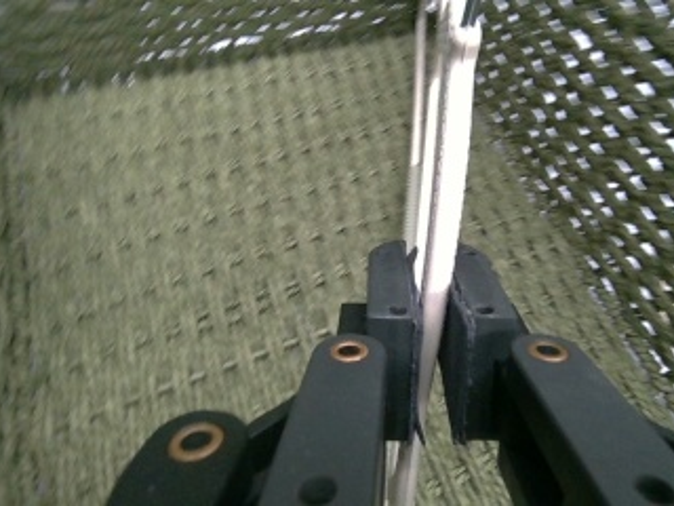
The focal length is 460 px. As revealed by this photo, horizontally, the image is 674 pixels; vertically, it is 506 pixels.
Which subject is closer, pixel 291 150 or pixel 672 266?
pixel 672 266

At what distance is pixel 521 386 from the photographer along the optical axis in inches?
2.54

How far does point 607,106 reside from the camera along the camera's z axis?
182mm

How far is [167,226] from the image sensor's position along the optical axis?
0.224 metres

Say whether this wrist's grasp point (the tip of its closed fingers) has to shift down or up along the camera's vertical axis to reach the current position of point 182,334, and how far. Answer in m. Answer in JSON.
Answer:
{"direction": "down", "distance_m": 0.027}

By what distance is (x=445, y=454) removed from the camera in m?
0.178

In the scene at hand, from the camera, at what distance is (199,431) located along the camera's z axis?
0.060 metres

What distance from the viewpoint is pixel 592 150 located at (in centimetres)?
19.6

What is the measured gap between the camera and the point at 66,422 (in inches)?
7.19

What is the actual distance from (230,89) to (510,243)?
177mm

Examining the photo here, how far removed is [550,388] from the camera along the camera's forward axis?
60mm

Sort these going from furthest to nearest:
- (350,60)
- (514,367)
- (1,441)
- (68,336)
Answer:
1. (350,60)
2. (68,336)
3. (1,441)
4. (514,367)

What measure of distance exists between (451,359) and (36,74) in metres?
0.273

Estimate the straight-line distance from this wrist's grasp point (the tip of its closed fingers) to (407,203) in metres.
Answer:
0.126

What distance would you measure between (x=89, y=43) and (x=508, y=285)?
247 mm

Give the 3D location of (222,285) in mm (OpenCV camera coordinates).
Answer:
(-51, 15, 210)

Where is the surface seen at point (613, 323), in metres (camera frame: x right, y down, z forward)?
(0.132, 0.034, 0.207)

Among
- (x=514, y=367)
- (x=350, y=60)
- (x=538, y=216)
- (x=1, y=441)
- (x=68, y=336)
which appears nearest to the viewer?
(x=514, y=367)

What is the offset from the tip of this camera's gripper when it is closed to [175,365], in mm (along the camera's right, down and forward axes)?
(-85, 39, 81)

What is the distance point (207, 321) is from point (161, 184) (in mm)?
78

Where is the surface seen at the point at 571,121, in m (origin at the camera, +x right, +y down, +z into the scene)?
(0.109, -0.061, 0.203)

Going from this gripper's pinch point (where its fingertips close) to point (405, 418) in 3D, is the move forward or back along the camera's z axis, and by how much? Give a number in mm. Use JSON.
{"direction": "back", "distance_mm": 34}

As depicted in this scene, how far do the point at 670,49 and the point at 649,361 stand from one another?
0.431 ft

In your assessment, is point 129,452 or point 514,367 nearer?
point 514,367

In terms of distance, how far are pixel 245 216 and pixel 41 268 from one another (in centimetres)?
9.1

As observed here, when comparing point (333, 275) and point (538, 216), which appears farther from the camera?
point (538, 216)

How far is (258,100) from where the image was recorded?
263mm
